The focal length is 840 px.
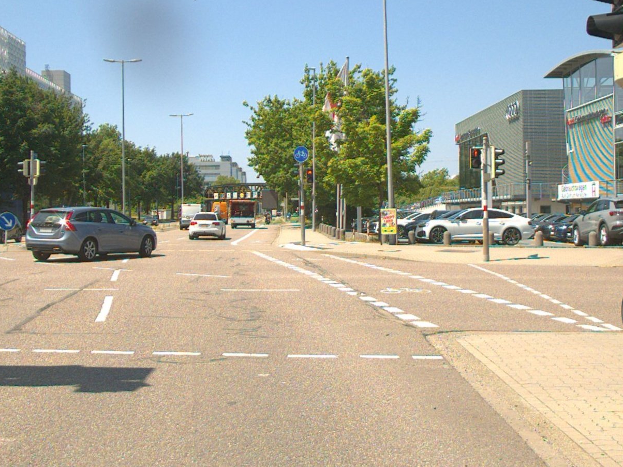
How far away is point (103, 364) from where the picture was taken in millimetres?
7958

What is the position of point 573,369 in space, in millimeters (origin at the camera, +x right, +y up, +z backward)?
(2400, -1190, -7745)

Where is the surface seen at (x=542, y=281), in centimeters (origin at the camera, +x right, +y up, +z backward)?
(446, -89, -1625)

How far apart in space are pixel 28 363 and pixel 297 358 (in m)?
2.57

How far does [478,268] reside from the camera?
2010 centimetres

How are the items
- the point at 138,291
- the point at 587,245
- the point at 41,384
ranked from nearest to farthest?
1. the point at 41,384
2. the point at 138,291
3. the point at 587,245

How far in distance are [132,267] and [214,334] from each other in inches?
447

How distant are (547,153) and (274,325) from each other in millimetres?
69249

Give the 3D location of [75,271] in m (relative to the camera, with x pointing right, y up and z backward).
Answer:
(-5.45, -0.84, -19.31)

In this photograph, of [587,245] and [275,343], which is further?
[587,245]

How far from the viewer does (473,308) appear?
40.2 ft

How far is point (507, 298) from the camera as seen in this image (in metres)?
13.5

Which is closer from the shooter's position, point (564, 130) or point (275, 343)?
point (275, 343)

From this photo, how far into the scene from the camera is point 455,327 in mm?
10426

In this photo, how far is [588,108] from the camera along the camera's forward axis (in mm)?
59033

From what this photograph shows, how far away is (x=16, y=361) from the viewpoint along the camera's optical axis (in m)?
8.00

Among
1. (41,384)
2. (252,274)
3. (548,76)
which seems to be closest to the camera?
(41,384)

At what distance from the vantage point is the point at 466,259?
23.5 meters

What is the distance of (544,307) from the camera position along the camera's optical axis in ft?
40.5

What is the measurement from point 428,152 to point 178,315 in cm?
2232

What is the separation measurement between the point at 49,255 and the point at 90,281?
7147 mm

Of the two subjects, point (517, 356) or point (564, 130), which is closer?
point (517, 356)

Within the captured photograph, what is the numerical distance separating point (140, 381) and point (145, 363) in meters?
0.74
